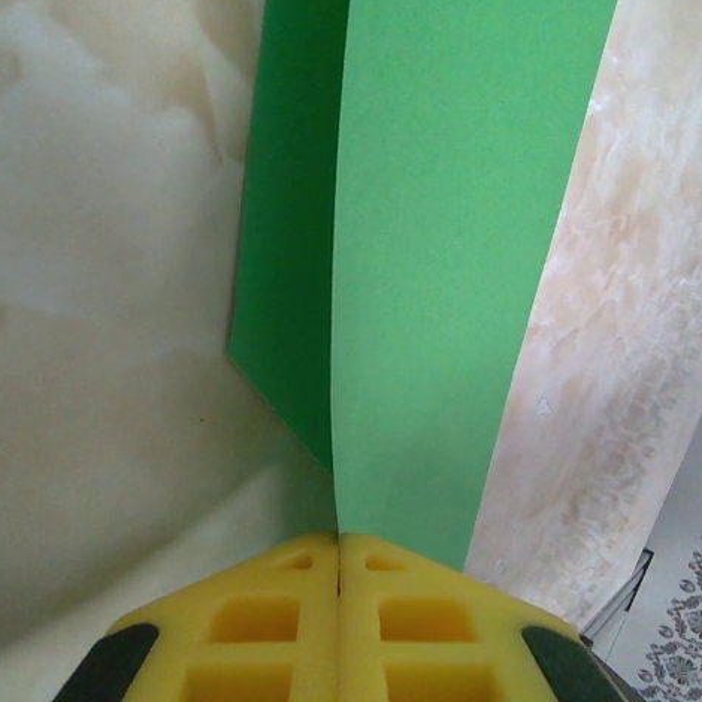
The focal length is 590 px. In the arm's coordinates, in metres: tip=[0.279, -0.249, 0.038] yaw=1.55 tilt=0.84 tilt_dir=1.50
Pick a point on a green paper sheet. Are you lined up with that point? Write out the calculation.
Green paper sheet: at (465, 90)
Where the gripper would land if lowered straight down: (241, 493)
Error right in the image ≈ 0.039 m
Error up in the image ≈ 0.067 m
Image right, in the arm's axes = (cos(yaw), sin(yaw)) = (cos(1.55), sin(1.55)) = (0.021, 1.000)
Image up, in the arm's axes = (-sin(yaw), cos(yaw)) = (-1.000, 0.021)
Move = error right × image right + error up × image up = 0.039 × (0.021, 1.000) + 0.067 × (-1.000, 0.021) = (-0.066, 0.040) m
Target = tip + move = (0.279, -0.249) + (-0.066, 0.040) = (0.213, -0.209) m
Length of the move = √((-0.066)² + 0.040²) = 0.077 m
Lined up (within 0.02 m)? 0.077 ≥ 0.02, so no
